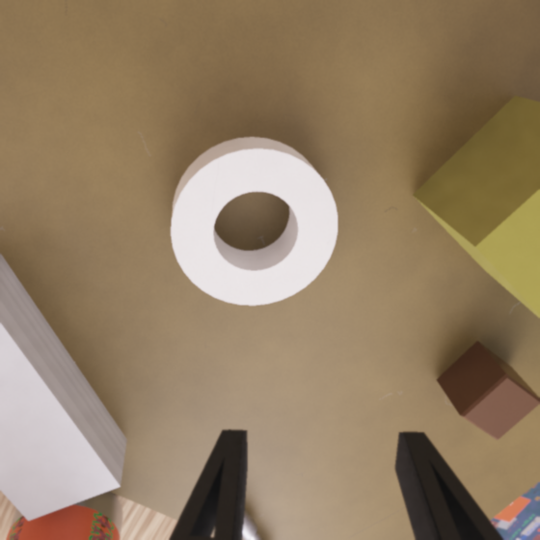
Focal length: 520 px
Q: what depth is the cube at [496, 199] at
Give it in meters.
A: about 0.177 m
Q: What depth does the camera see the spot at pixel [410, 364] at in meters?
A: about 0.259 m
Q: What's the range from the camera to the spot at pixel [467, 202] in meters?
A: about 0.188 m
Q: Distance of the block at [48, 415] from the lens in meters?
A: about 0.208 m
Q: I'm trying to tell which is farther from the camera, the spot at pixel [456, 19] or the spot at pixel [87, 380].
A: the spot at pixel [87, 380]
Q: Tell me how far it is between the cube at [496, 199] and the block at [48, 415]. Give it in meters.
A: about 0.186 m
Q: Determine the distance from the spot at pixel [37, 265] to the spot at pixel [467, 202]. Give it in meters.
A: about 0.166 m
